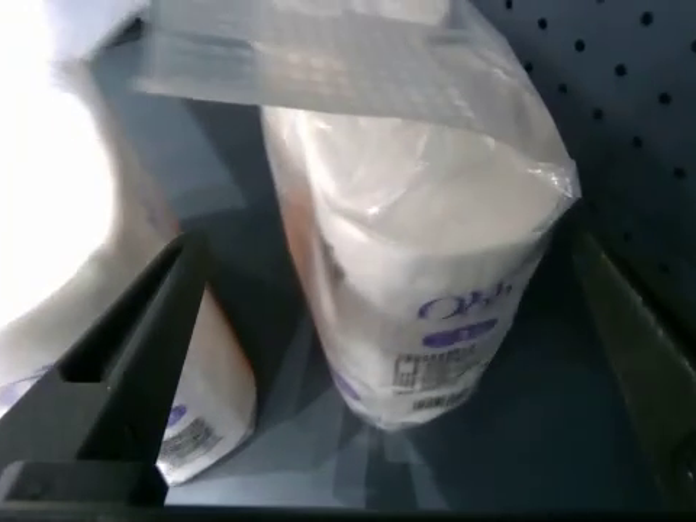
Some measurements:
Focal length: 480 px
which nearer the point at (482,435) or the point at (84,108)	point at (84,108)
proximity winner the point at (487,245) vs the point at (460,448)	point at (487,245)
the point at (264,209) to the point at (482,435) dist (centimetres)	19.3
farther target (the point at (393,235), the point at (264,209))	point at (264,209)
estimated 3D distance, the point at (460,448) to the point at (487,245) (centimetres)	14.4
